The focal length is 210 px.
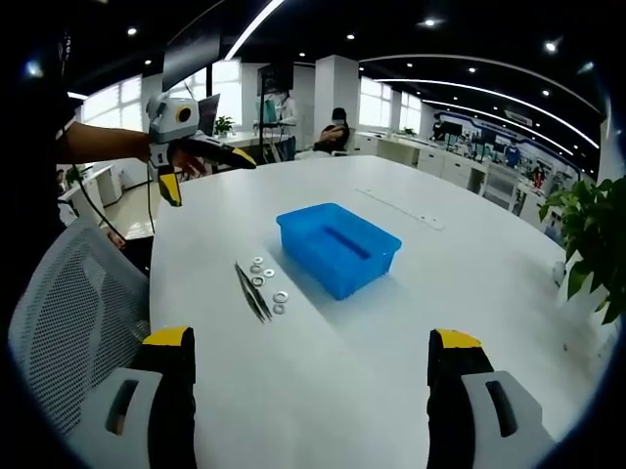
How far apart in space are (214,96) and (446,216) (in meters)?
1.03

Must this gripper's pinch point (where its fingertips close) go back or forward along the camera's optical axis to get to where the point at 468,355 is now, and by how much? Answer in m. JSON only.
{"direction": "back", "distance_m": 0.063}

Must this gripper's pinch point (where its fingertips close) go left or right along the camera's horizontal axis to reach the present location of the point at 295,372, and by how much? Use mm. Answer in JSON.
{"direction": "left", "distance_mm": 23}

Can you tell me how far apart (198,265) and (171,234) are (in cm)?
15.3

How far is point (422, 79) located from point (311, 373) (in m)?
5.92

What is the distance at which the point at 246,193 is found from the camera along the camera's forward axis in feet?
1.85

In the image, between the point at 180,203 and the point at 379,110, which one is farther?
the point at 379,110

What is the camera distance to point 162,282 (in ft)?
0.84

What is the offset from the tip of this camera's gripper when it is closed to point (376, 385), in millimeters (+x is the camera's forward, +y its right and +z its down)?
(34, 55, 82)

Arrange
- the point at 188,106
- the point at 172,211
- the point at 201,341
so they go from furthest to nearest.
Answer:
the point at 172,211 > the point at 188,106 > the point at 201,341

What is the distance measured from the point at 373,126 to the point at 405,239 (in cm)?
555.8

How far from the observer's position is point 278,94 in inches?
65.75

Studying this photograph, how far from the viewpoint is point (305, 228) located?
0.37 m

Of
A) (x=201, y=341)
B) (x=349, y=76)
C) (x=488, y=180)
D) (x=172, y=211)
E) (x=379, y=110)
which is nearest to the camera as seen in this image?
(x=201, y=341)

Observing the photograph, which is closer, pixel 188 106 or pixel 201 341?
pixel 201 341

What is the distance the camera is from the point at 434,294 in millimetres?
263

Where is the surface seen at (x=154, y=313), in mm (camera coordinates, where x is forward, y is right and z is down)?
(205, -220, 102)

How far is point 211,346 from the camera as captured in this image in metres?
0.19

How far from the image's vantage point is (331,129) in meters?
2.40

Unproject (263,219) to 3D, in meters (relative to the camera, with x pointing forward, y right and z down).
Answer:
(0.435, -0.112, -0.042)

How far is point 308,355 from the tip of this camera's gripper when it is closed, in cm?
8.9

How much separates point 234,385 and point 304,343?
89 millimetres

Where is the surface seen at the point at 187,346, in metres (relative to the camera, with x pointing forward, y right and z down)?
(0.077, -0.063, 0.053)

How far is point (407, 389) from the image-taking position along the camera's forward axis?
0.496 feet

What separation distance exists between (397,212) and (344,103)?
4.42 m

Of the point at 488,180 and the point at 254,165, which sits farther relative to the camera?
the point at 488,180

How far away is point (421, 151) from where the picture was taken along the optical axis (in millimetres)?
2346
